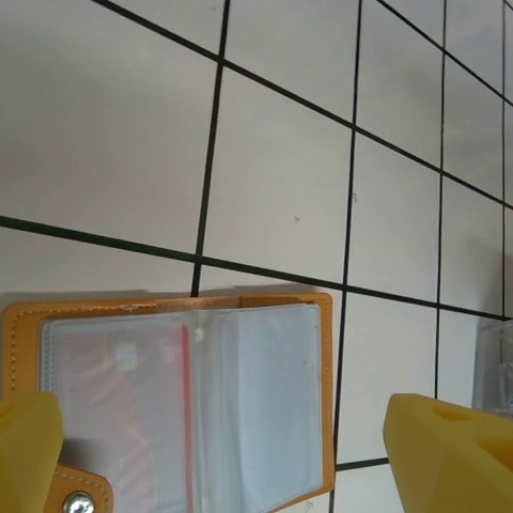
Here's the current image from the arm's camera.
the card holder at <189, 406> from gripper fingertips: 88 mm.
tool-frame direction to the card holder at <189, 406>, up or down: Down.
